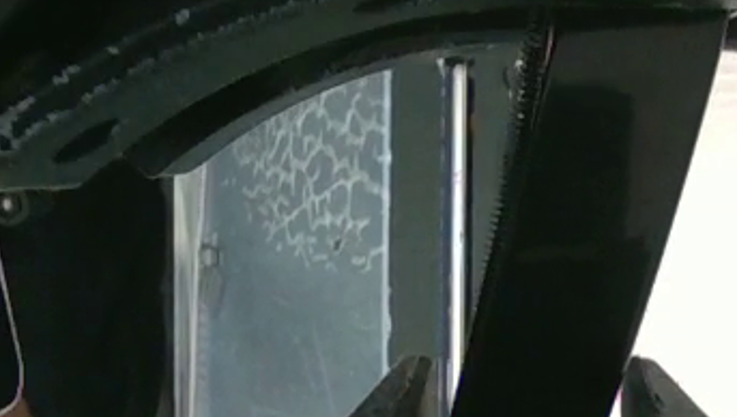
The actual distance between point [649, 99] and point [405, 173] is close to 38.0 cm.
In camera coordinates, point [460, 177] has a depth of 43.2 cm.
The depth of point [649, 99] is 10.1 cm.
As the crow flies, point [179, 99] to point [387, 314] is 40.2 cm.
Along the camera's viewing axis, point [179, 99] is 9.9 cm out.
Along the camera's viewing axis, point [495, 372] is 10.7 cm out.
